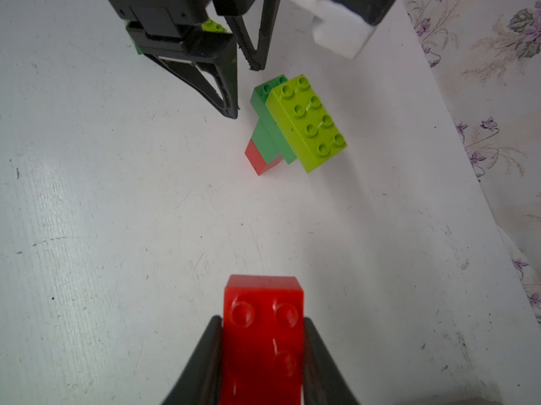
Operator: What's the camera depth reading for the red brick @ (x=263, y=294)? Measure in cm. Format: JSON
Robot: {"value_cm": 8.6}
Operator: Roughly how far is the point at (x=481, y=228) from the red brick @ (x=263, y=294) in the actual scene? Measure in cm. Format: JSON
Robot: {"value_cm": 43.5}
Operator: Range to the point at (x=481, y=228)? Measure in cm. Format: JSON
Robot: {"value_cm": 37.1}
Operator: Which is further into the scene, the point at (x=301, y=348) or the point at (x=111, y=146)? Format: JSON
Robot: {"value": "point at (x=111, y=146)"}
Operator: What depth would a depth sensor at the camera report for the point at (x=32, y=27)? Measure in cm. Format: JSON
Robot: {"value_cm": 23.1}
